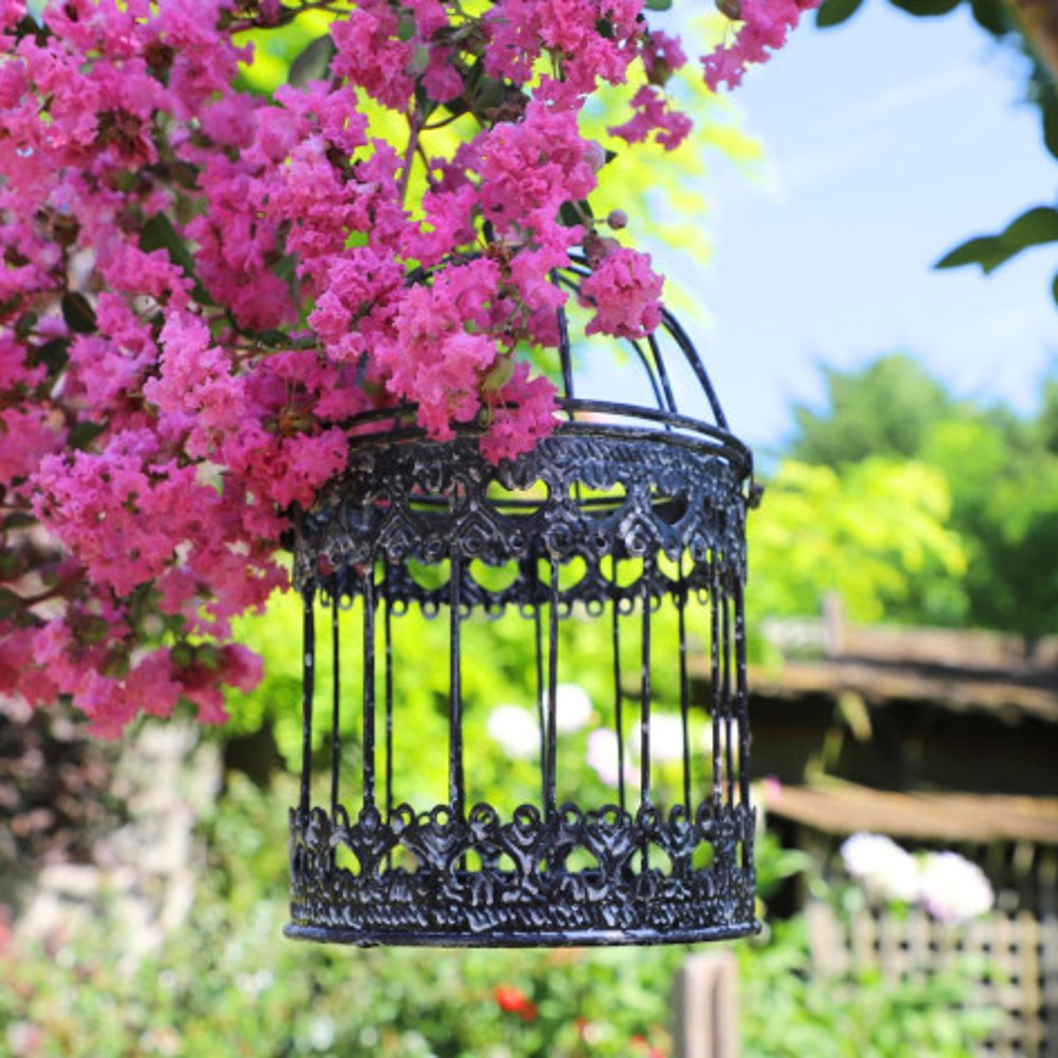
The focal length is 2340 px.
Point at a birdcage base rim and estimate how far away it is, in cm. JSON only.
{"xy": [516, 938], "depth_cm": 78.5}
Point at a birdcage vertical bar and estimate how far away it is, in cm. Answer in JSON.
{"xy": [456, 693], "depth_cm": 80.3}
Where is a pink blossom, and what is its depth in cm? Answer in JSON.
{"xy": [624, 294], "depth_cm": 74.7}
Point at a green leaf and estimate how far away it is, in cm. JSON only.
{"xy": [173, 249], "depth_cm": 83.9}
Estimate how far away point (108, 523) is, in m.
0.799
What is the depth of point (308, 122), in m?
0.778
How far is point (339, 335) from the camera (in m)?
0.746
